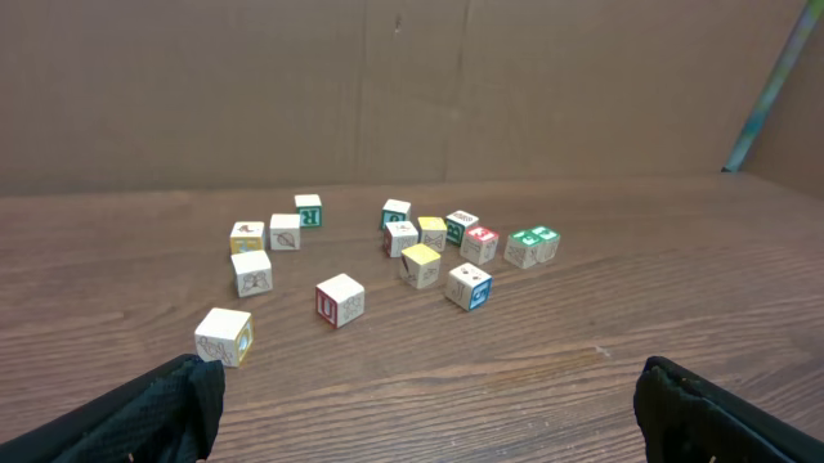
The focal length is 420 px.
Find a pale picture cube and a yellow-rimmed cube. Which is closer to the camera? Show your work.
Pale picture cube: at (224, 333), depth ≈ 29.8 cm
Yellow-rimmed cube: at (419, 257), depth ≈ 41.5 cm
Compare the depths: 29.8 < 41.5
Closer: pale picture cube
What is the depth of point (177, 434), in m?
0.08
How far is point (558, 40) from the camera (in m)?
0.64
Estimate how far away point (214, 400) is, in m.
0.09
